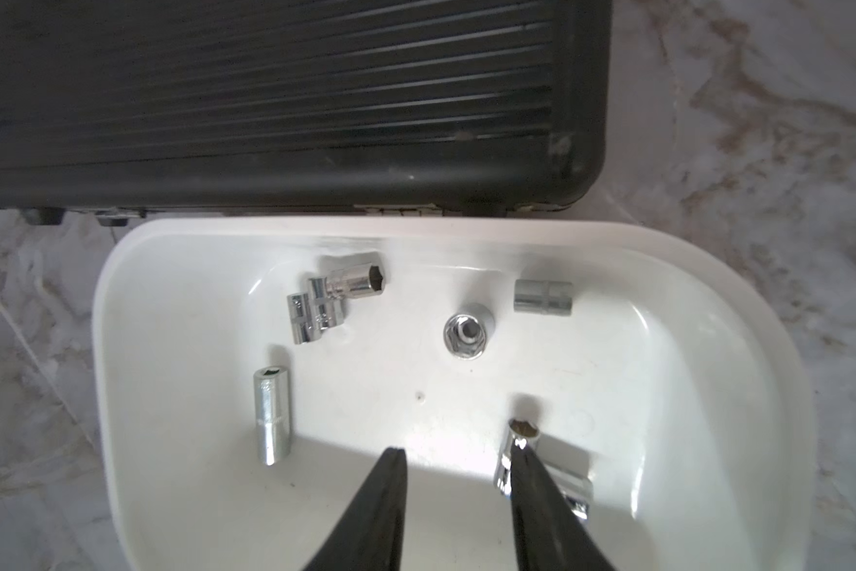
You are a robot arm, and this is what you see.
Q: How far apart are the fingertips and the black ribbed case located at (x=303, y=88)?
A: about 12.1 cm
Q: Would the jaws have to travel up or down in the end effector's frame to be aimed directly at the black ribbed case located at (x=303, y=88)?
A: up
